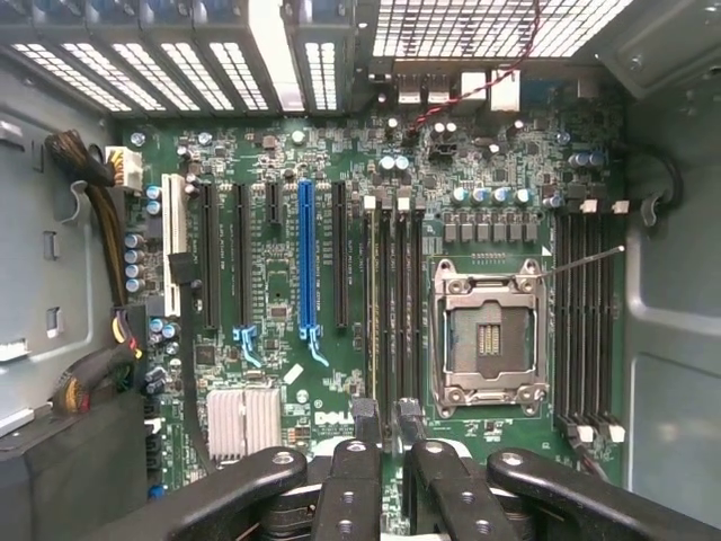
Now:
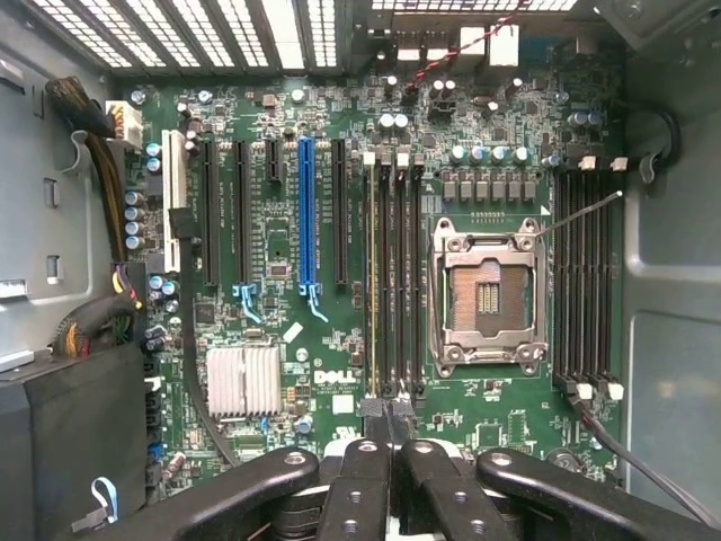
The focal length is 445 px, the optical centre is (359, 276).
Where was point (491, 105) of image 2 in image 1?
[492, 147]
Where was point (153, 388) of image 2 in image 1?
[154, 430]
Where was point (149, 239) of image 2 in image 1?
[149, 281]
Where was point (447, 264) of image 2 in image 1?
[448, 306]
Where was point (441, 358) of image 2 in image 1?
[441, 400]
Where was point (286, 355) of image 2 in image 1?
[287, 397]
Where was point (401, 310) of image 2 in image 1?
[402, 352]
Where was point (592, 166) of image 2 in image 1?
[593, 209]
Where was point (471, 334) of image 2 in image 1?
[472, 375]
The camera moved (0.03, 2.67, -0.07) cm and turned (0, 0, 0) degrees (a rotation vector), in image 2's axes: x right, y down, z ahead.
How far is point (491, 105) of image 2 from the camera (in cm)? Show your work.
Same point in image 1: (492, 147)
Lens distortion: small
Corrected for the turn = (492, 147) rotated by (0, 0, 0) degrees = (492, 147)
Parallax in y = 147 - 105 = 42 px
Pixels from centre = 147 - 276 = -129 px
Depth = (focal length · move down - pixels from centre · move ahead) / parallax = (445 · 2.67 - (-129) · (-0.07)) / 42 = (1188.15 - 9.03) / 42 = 1179.12 / 42 = 28.1 cm
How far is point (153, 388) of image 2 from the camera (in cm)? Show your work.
Same point in image 1: (154, 430)
Lens distortion: small
Corrected for the turn = (154, 430) rotated by (0, 0, 0) degrees = (154, 430)
Parallax in y = 430 - 388 = 42 px
Pixels from centre = 430 - 276 = 154 px
Depth = (focal length · move down - pixels from centre · move ahead) / parallax = (445 · 2.67 - 154 · (-0.07)) / 42 = (1188.15 - (-10.78)) / 42 = 1198.93 / 42 = 28.5 cm
